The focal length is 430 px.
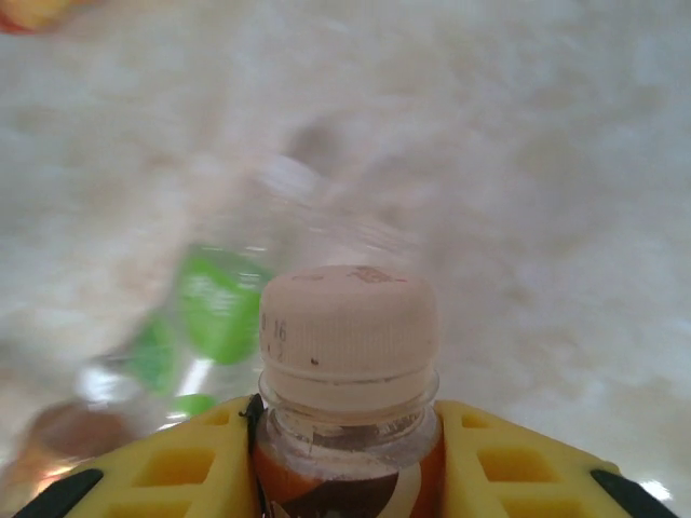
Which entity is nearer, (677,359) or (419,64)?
(677,359)

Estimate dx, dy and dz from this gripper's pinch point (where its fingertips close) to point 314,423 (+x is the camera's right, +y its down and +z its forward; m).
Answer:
(-0.006, -0.010, -0.025)

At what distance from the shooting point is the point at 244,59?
278 millimetres

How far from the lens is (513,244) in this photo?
216 mm

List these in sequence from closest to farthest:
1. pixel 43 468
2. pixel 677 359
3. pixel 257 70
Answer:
pixel 677 359, pixel 43 468, pixel 257 70

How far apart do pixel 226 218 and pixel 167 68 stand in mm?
122

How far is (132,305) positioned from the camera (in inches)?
11.44

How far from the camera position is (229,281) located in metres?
0.20

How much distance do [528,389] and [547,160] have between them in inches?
4.52

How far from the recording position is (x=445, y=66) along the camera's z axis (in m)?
0.23

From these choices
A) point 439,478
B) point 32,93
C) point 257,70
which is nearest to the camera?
point 439,478

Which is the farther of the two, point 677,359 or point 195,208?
point 195,208

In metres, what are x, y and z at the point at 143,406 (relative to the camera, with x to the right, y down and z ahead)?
(-0.120, 0.084, 0.249)

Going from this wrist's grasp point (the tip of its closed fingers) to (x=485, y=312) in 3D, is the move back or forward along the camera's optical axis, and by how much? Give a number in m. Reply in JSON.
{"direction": "forward", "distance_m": 0.124}

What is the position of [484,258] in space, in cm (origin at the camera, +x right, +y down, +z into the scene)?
(7.2, -0.3, 22.0)

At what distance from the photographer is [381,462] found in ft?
0.22

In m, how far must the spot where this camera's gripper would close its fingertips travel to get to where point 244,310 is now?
0.12

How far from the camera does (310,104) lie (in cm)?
25.9

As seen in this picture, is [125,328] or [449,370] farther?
[125,328]

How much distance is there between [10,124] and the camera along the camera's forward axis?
1.137 ft

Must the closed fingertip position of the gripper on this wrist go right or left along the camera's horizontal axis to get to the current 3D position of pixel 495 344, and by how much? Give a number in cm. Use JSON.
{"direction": "right", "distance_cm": 7.5}

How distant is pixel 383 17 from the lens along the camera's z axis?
0.816 feet

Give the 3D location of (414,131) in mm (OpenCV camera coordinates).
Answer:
(38, -74, 237)

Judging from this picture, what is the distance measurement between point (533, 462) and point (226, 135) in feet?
0.86

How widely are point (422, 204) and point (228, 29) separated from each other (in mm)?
182

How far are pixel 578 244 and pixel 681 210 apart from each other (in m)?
0.05

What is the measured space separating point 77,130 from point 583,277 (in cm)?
35.8
